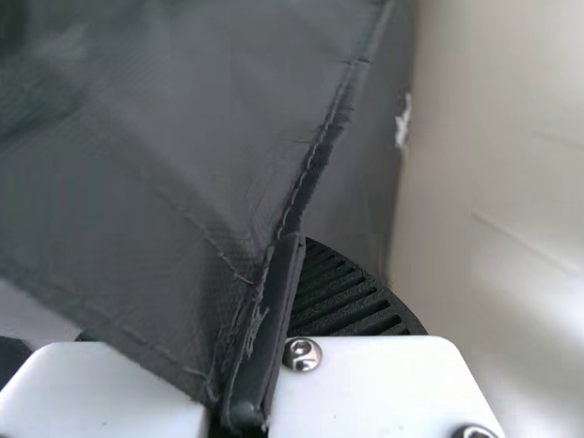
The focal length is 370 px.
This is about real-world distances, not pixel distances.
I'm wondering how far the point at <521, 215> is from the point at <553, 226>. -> ~0.6 inches
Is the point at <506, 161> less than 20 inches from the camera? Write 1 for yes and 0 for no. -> 1
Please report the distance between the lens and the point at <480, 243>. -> ~7.6 inches
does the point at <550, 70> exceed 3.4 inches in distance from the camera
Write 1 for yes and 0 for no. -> 1
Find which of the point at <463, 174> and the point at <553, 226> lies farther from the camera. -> The point at <463, 174>
